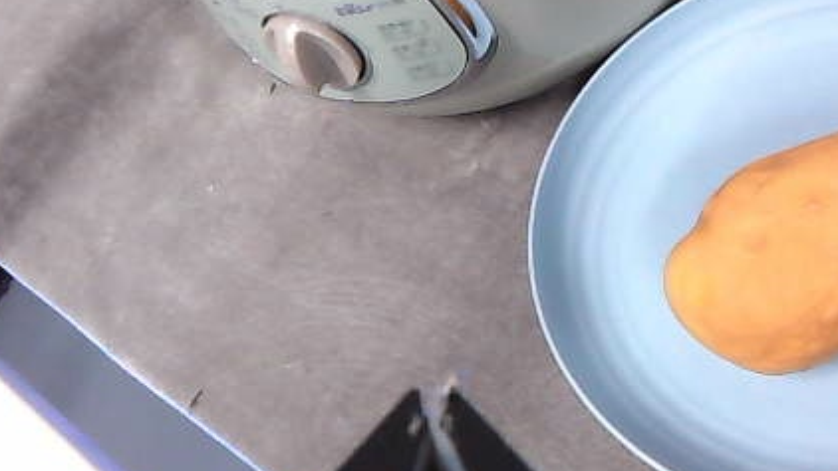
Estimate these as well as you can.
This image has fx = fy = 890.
**What's the grasp width for the knob at <318, 58>, in centimetres? Tell me briefly.**
Somewhere near 3.9cm.

